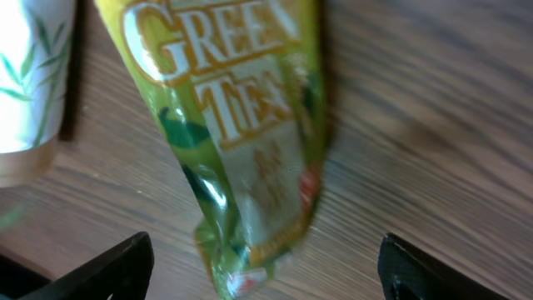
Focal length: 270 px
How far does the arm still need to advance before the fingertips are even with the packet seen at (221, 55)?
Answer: ~0.5 inches
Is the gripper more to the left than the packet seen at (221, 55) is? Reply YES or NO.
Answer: NO
